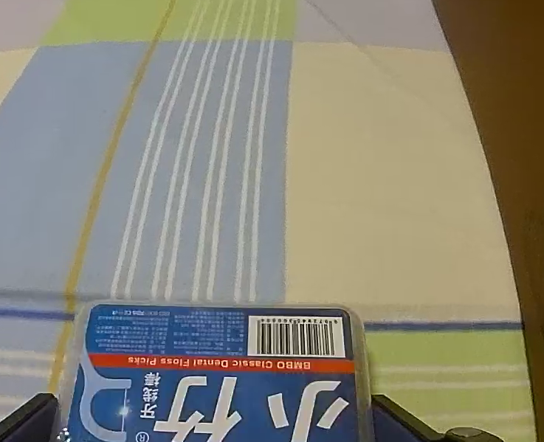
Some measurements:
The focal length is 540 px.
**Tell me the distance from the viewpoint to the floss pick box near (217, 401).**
Somewhere near 121 mm.

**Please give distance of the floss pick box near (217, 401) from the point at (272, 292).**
I'd say 70 mm.

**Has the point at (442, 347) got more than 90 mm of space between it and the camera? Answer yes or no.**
yes

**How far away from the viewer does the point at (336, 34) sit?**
Its depth is about 298 mm.

